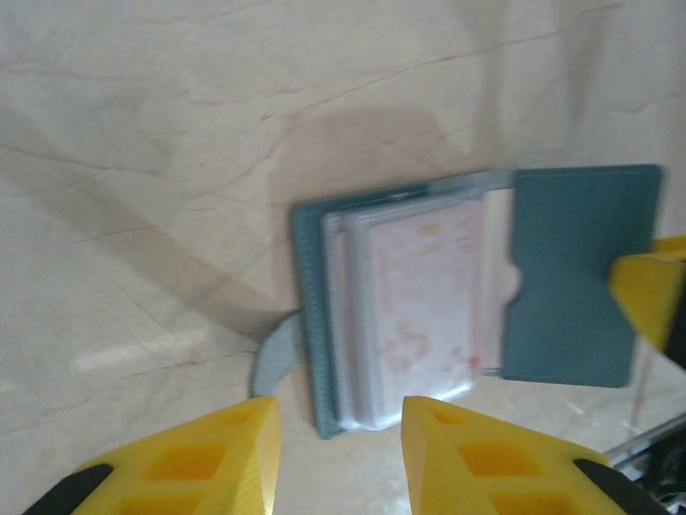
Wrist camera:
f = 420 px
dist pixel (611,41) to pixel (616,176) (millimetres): 72
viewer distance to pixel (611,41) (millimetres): 195
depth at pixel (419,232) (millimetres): 164
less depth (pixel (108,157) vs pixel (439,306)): pixel (108,157)
